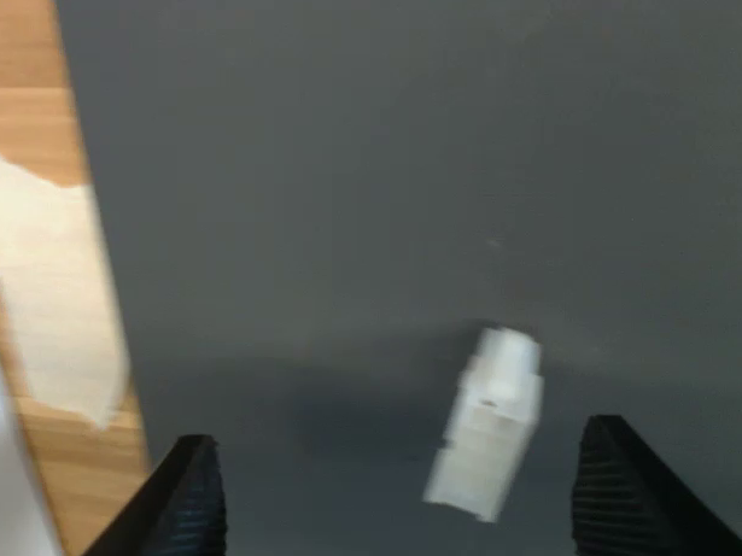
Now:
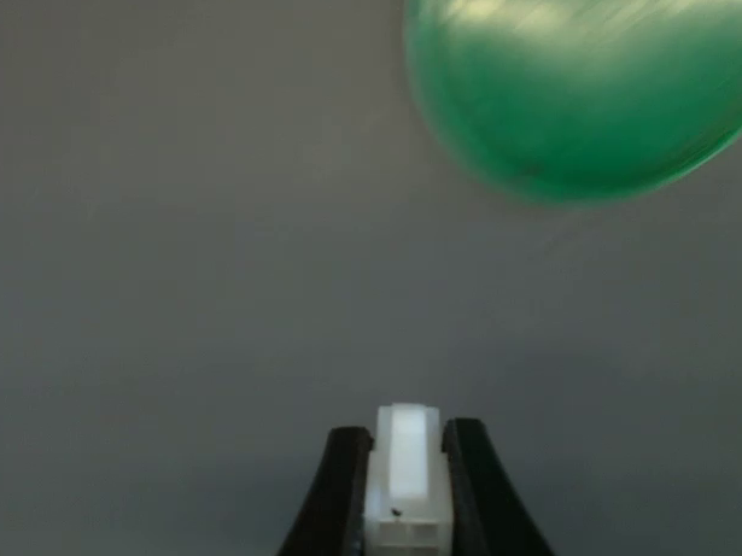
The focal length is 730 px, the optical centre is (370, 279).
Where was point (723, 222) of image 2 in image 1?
out of view
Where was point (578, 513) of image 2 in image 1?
out of view
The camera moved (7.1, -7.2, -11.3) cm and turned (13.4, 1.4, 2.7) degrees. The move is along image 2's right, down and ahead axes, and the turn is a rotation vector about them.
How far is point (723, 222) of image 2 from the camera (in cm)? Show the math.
In image 1: out of view, so can't triangulate
Depth ≈ 18.5 cm
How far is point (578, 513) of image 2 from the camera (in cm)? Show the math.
In image 1: out of view, so can't triangulate
Depth ≈ 21.3 cm
